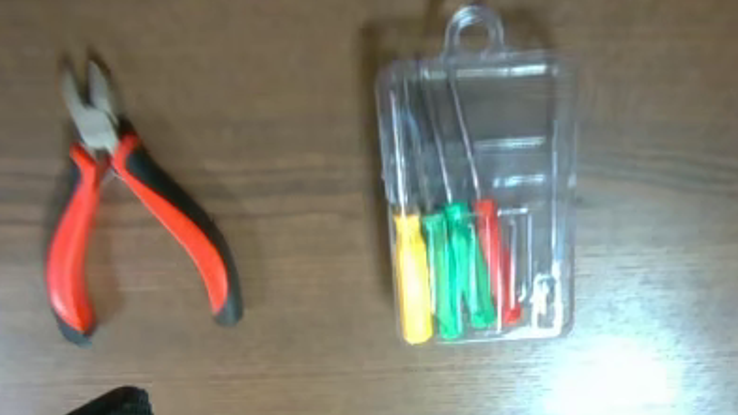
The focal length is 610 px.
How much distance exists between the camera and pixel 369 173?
0.794 feet

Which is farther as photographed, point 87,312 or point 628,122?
point 87,312

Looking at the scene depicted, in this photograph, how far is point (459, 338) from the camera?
24.5 centimetres

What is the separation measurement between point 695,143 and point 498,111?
8.2 cm

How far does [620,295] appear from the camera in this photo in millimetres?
255

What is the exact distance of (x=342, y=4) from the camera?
0.726ft

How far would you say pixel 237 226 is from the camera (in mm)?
252

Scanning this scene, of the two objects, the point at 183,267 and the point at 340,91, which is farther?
the point at 183,267

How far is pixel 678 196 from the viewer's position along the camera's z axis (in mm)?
238

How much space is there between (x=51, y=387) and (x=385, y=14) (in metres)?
0.21

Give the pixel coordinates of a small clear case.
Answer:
(476, 199)

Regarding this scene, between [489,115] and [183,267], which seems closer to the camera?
[489,115]

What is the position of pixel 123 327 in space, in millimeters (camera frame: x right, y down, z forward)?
(-101, 50, 270)

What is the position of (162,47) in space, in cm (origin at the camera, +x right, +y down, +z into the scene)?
(-7.4, -5.8, 23.0)

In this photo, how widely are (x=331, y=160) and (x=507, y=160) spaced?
6.9 centimetres

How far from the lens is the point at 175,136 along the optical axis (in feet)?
0.79

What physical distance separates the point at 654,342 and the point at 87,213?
0.792 feet

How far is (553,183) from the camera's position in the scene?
0.784ft
